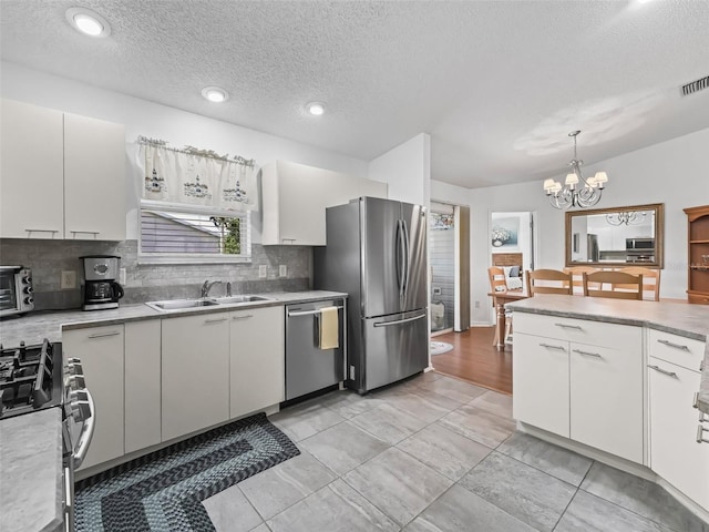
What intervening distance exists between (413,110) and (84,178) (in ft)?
8.48

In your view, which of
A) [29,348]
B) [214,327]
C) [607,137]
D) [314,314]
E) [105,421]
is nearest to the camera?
[29,348]

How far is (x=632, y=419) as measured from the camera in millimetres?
1800

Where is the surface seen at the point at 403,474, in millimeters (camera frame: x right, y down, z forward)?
(282, 1194, 1882)

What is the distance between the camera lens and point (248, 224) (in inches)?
123

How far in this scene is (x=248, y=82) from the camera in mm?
2467

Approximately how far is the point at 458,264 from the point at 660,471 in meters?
4.04

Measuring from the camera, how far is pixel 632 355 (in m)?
1.80

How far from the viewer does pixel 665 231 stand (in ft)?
14.0

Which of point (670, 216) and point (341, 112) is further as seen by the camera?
point (670, 216)

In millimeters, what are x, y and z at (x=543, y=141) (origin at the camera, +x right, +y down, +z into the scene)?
(2218, -1463, 3865)

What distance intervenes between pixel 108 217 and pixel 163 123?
0.98m

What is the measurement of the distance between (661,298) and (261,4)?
523 cm

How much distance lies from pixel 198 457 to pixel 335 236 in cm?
202

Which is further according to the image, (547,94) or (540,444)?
(547,94)

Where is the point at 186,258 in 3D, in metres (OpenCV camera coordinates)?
(-1.42, -0.06, 2.78)

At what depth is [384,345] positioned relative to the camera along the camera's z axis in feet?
10.0

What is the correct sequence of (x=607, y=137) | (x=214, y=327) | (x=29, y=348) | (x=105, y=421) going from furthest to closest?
(x=607, y=137)
(x=214, y=327)
(x=105, y=421)
(x=29, y=348)

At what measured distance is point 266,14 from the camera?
187cm

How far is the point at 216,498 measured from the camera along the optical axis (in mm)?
1715

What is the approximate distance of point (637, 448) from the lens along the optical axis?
1.79 metres

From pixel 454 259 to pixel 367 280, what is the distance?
3114mm

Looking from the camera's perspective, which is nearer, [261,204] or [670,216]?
[261,204]
